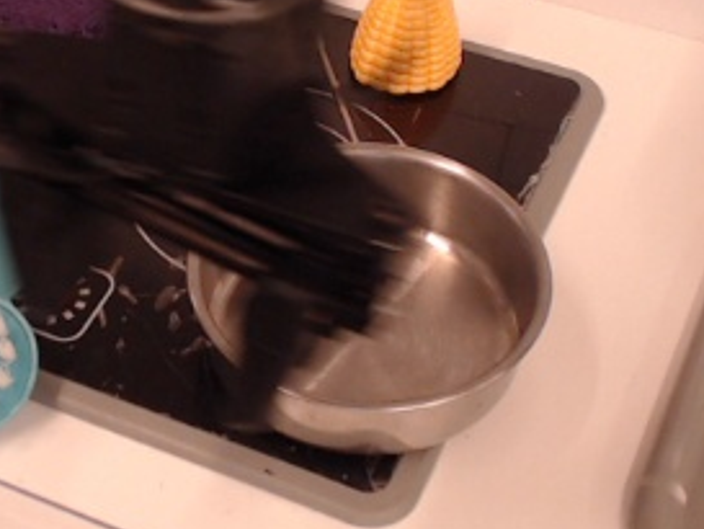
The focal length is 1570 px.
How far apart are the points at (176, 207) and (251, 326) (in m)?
0.03
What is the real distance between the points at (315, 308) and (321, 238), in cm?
1.4
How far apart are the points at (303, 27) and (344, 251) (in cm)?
4.6
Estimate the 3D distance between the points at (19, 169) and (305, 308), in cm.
6.8
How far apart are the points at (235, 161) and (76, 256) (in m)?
0.07
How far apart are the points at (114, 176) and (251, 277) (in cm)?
3.8
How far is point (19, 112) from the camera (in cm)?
33.2
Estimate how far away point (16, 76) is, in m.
0.32
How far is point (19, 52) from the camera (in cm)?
32.9
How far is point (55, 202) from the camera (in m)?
0.34
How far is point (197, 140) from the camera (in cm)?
30.0
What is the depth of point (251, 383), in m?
0.33
